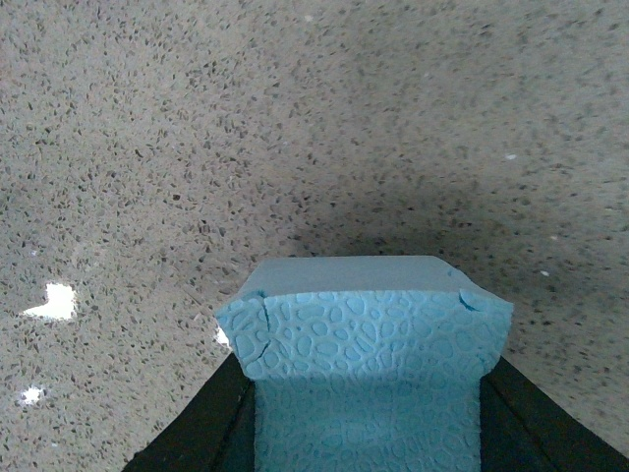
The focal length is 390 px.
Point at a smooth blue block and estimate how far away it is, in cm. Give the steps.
Location: (368, 353)
Edges: (241, 364), (494, 364)
Size in pixels = 494 − 241 = 253 px
Actual size ≈ 5.0 cm
Depth = focal length × actual size ÷ size in pixels = 390 × 5.0 ÷ 253 = 7.7 cm
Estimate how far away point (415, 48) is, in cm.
14.3
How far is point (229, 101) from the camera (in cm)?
15.3
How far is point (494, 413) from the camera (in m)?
0.069
